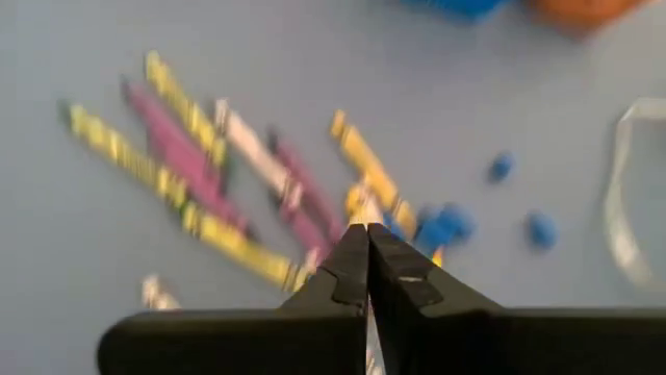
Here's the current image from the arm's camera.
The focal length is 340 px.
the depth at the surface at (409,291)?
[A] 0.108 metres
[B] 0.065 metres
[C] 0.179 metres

B

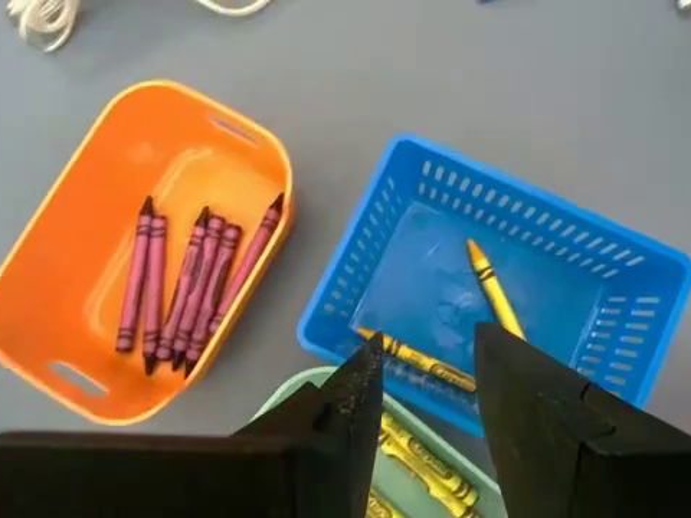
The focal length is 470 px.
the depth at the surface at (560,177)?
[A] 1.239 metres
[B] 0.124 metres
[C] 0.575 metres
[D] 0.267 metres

D

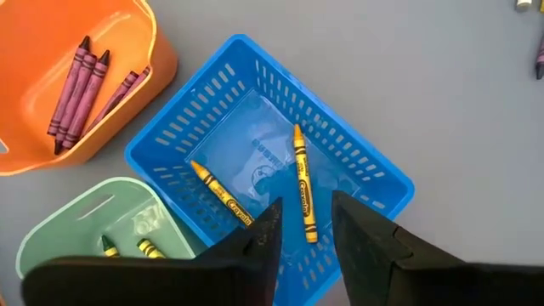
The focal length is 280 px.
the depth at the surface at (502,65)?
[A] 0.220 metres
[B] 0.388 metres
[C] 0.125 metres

A

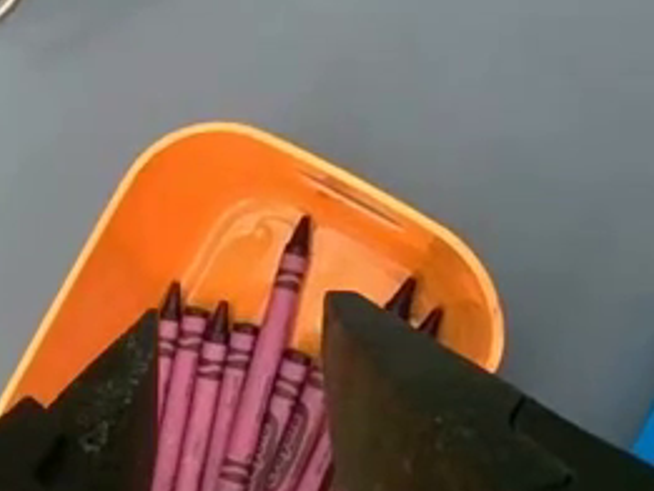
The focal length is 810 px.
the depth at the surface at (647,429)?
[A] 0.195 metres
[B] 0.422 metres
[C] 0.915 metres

A

